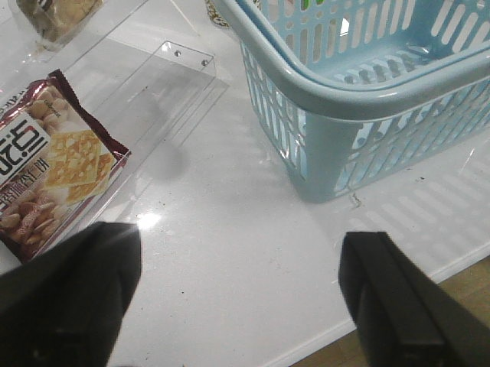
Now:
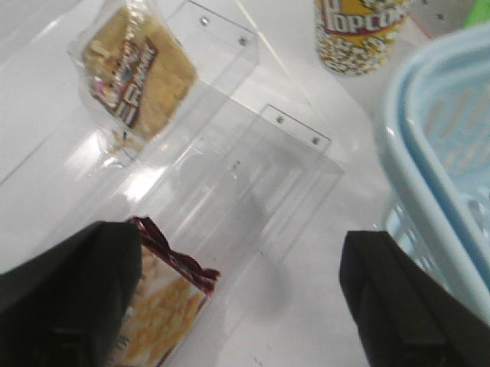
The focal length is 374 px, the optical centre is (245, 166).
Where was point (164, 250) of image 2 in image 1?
[74, 103]
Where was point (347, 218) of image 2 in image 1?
[232, 112]
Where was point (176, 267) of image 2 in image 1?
[87, 122]
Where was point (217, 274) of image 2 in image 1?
[128, 151]
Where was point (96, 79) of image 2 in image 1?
out of view
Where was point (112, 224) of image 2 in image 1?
on the gripper
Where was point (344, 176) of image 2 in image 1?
[229, 88]
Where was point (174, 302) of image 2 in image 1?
[87, 151]
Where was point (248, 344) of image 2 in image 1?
[154, 198]
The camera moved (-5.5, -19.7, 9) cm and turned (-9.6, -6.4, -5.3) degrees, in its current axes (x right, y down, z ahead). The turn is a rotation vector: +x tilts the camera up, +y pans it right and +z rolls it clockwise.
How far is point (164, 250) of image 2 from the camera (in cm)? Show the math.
In image 1: (74, 103)
Lens distortion: small
Corrected for the turn = (74, 103) rotated by (9.6, 6.4, 5.3) degrees = (125, 26)
Shift in y = 26 − 250 = -224 px
Pixels from centre = 26 − 166 = -140 px
Depth = (focal length × move down − pixels from centre × move ahead) / shift = (374 × (-19.7) − (-140) × 9) / (-224) = (-7367.8 − (-1260)) / (-224) = -6107.8 / (-224) = 27.3 cm
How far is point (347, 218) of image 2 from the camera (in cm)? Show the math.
In image 1: (232, 112)
Lens distortion: small
Corrected for the turn = (232, 112) rotated by (9.6, 6.4, 5.3) degrees = (282, 47)
Shift in y = 47 − 218 = -171 px
Pixels from centre = 47 − 166 = -119 px
Depth = (focal length × move down − pixels from centre × move ahead) / shift = (374 × (-19.7) − (-119) × 9) / (-171) = (-7367.8 − (-1071)) / (-171) = -6296.8 / (-171) = 36.8 cm
